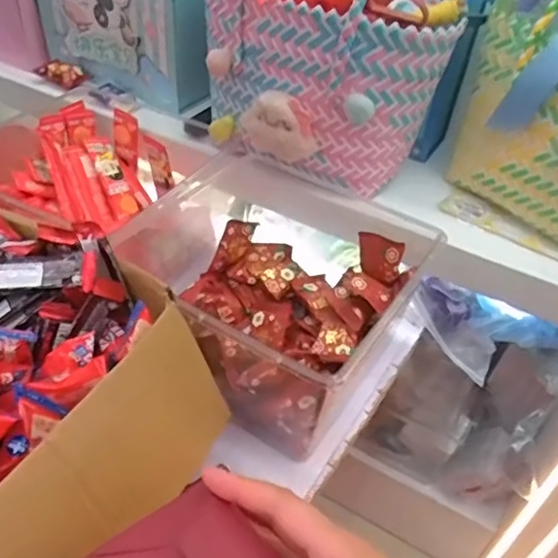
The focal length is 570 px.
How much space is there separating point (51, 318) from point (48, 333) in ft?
0.050

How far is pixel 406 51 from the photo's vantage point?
570 mm

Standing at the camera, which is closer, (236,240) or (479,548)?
(236,240)

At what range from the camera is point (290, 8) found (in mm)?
574

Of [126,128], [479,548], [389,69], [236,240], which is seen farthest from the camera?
[479,548]

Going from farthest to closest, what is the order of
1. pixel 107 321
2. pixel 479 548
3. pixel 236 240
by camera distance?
pixel 479 548 → pixel 236 240 → pixel 107 321

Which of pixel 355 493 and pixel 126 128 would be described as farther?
pixel 355 493

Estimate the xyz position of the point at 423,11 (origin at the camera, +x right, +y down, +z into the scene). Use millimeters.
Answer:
(144, -267, 571)

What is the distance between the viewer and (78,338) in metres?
0.436

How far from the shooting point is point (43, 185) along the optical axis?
705 mm

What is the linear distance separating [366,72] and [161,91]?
33.5 centimetres

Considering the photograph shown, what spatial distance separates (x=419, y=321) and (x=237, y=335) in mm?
323

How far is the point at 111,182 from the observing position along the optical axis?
746 millimetres

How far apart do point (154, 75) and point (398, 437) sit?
0.651 m

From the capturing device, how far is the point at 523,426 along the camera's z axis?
0.882 meters

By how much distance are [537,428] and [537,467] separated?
0.291 feet

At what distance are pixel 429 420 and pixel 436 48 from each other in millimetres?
518

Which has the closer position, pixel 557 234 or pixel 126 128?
pixel 557 234

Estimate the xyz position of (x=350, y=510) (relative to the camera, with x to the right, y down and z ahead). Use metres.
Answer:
(0.128, 0.415, 1.025)

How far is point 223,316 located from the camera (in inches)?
26.07

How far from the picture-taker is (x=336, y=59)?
1.903 ft

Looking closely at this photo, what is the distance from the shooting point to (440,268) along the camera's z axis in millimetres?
673

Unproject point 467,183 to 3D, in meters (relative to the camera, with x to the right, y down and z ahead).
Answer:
(0.233, -0.119, 0.711)
